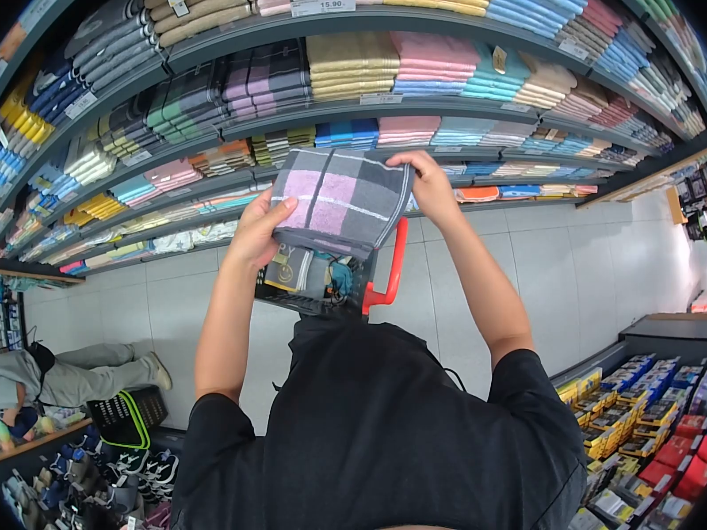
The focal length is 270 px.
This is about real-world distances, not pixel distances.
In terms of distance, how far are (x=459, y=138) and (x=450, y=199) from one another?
0.612m

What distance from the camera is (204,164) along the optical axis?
747mm

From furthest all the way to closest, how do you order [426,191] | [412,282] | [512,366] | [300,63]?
[412,282]
[300,63]
[426,191]
[512,366]

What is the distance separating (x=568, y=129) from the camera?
2.380 ft

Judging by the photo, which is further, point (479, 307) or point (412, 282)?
point (412, 282)

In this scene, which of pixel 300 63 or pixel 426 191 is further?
pixel 300 63

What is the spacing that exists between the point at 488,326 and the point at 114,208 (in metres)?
1.328

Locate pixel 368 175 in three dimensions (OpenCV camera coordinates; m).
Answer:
(0.022, -0.130, 0.377)

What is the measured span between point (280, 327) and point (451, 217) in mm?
1396

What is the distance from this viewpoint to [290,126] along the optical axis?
653 millimetres

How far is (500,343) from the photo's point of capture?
1.266ft

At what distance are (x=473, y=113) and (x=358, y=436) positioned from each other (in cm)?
85.6

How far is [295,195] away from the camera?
35.5cm

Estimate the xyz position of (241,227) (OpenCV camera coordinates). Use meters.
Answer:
(-0.152, -0.052, 0.348)

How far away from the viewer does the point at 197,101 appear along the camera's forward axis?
1.409 feet

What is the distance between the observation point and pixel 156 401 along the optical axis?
1.449 m

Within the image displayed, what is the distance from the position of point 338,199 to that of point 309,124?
442mm

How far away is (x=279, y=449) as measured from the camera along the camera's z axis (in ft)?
0.705

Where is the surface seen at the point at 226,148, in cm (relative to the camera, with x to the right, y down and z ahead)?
(-38.0, -35.1, 70.1)

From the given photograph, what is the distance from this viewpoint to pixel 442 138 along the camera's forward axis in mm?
821

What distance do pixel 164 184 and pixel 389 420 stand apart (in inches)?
40.36

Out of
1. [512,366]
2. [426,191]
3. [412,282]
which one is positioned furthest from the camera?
[412,282]
